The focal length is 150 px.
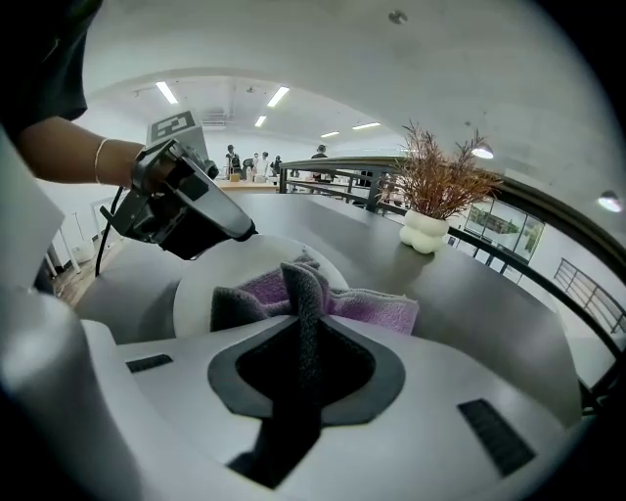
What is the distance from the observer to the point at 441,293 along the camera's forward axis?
6.84 inches

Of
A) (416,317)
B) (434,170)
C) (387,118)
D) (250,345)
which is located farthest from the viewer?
(387,118)

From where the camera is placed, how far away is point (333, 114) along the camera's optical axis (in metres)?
3.928

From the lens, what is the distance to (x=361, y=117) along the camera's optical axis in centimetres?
375.3

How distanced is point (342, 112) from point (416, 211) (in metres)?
5.466

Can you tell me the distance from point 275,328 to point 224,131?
7094 mm

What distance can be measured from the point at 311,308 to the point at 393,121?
3.803 meters

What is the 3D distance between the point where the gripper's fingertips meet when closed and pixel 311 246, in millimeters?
174

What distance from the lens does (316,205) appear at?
625 mm

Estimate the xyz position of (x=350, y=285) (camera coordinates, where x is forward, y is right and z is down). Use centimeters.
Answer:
(18.2, 5.3, 5.1)

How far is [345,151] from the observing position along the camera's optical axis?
4.981 metres

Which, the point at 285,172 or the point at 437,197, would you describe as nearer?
the point at 437,197

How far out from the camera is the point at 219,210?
117 mm

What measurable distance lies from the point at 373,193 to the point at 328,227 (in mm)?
493

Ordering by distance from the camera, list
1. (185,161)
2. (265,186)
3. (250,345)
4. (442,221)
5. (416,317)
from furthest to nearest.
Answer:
1. (265,186)
2. (442,221)
3. (416,317)
4. (185,161)
5. (250,345)

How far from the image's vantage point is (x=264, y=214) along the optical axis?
1.455ft

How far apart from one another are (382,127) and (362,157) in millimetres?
5045

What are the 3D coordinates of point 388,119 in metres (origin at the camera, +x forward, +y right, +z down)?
(2.220, 1.592, -2.518)

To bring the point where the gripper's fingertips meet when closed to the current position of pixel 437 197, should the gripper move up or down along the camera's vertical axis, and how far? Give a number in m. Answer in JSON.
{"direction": "up", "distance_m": 0.148}

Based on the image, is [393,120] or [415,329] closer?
[415,329]

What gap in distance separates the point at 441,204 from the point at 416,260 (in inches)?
5.00

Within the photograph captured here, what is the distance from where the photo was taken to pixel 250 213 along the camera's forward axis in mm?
441

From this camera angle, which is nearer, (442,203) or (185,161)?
(185,161)

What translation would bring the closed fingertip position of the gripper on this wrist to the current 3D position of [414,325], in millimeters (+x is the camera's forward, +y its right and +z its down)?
(21, 119, 33)

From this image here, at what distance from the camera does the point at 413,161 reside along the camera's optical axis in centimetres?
25.2

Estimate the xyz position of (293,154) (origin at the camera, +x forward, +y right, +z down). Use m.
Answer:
(5.237, -0.604, -3.568)

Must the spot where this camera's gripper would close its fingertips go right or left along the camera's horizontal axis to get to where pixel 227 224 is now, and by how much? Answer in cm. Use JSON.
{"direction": "left", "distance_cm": 6.4}
